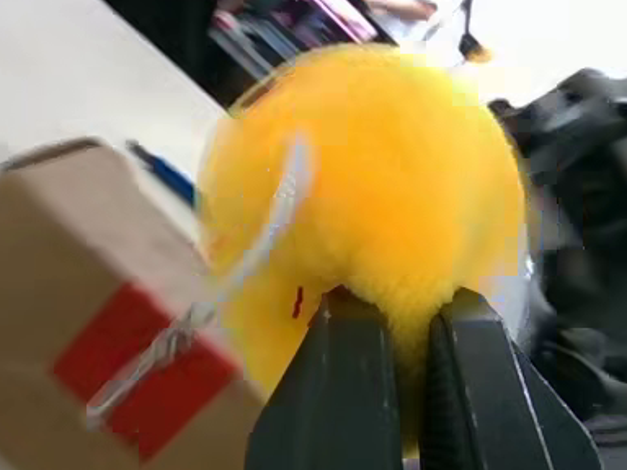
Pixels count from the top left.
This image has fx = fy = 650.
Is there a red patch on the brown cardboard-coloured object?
Yes, there is a red patch on it.

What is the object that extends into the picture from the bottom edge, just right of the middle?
Dark gripper jaws

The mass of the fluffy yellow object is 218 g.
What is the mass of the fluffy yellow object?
218 g

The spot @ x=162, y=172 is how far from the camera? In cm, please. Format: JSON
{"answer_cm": 39.7}

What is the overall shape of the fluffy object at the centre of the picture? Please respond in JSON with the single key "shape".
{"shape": "round"}

